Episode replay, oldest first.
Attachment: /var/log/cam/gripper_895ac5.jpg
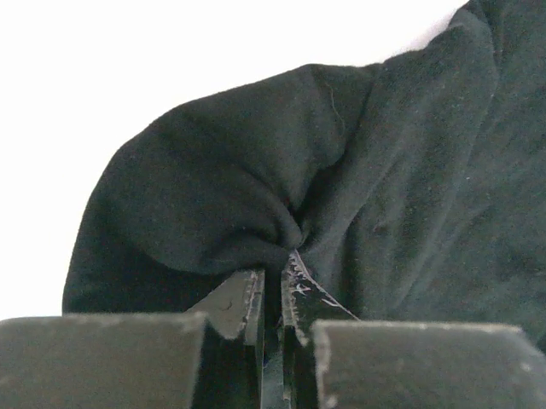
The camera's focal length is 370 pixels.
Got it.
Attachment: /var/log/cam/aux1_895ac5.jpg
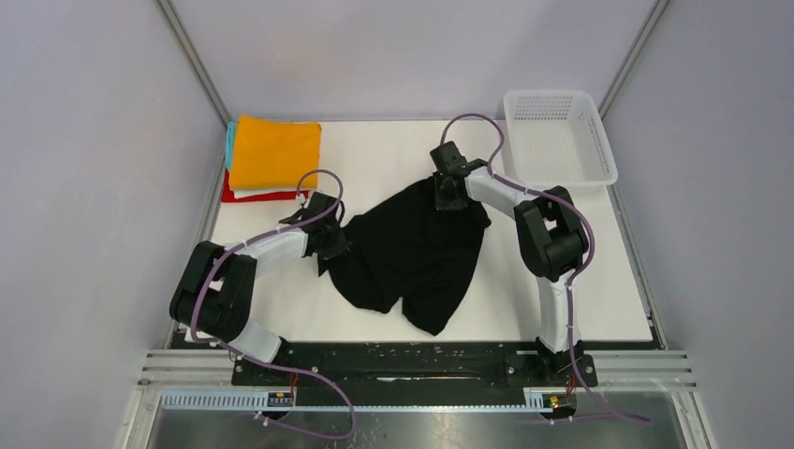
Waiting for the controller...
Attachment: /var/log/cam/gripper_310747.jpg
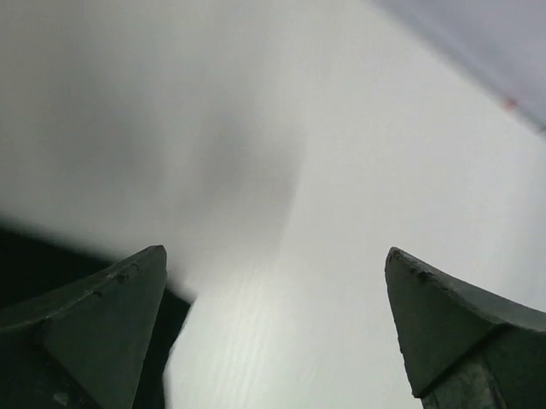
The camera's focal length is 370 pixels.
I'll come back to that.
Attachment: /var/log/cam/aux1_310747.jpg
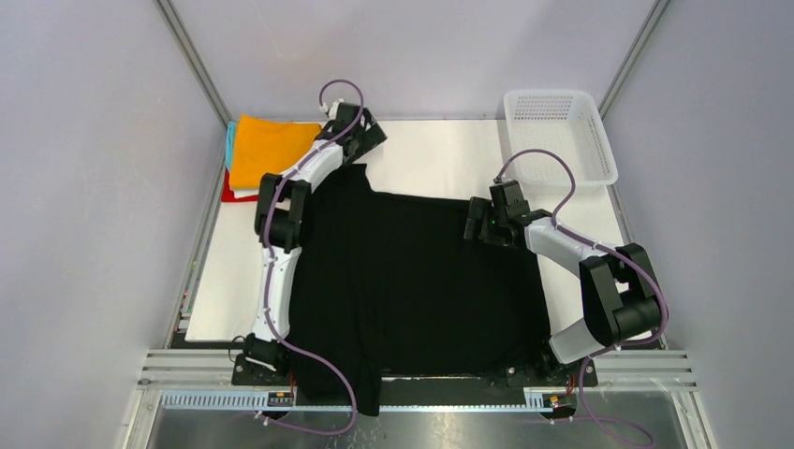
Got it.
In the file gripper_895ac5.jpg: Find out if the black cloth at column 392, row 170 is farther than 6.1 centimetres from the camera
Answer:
yes
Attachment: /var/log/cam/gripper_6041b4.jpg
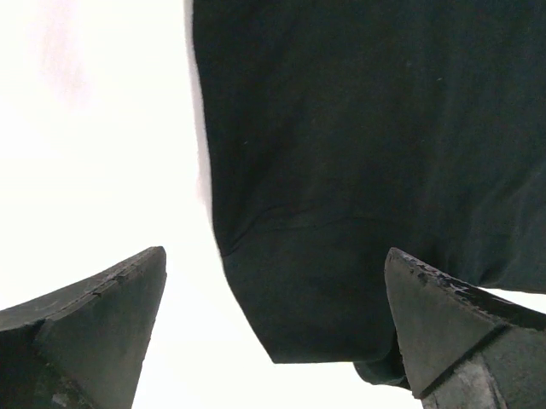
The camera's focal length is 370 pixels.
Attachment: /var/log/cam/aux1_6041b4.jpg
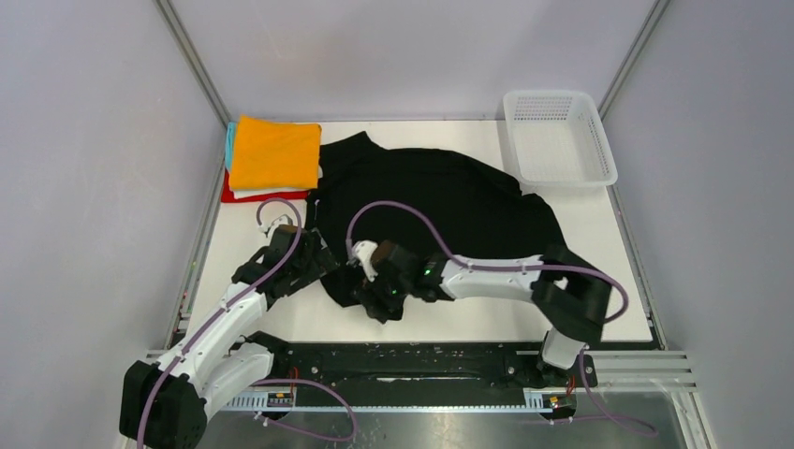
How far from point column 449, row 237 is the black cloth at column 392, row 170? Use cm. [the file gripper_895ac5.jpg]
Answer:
5.8 centimetres
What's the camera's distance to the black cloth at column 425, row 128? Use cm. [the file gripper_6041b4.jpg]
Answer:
23.5 centimetres
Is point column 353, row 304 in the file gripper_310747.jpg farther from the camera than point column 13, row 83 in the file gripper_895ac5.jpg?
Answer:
yes
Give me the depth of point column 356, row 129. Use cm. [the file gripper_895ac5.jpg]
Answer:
13.7 centimetres
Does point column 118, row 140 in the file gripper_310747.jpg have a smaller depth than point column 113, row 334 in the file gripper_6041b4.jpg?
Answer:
no
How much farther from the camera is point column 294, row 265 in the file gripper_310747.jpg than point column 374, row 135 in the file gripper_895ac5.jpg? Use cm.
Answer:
7.9 centimetres
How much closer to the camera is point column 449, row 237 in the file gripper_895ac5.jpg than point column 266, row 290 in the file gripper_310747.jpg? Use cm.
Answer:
2.7 centimetres
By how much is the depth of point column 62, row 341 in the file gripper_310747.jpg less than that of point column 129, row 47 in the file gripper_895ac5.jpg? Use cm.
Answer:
3.0 centimetres
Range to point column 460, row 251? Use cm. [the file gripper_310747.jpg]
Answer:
28.7 centimetres
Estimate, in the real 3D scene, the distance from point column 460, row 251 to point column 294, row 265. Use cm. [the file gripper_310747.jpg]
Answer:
15.4 centimetres
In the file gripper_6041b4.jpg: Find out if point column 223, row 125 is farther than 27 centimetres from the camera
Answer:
no
